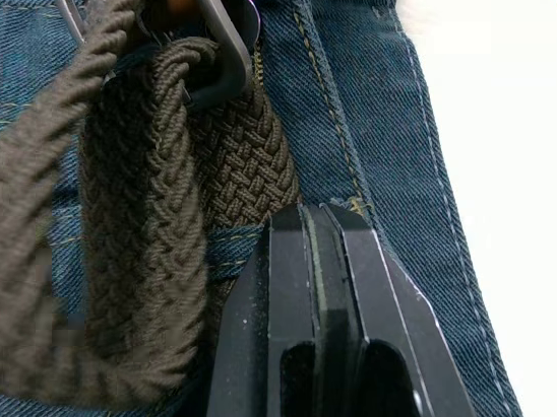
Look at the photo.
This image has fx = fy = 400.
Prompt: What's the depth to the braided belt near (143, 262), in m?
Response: Around 0.071 m.

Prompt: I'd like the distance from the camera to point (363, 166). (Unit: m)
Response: 0.111 m from the camera.

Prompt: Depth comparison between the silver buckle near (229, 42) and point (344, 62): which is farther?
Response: It would be point (344, 62).

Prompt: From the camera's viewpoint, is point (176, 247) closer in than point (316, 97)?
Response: Yes.

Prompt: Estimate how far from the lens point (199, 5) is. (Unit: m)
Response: The camera is 0.078 m from point (199, 5).

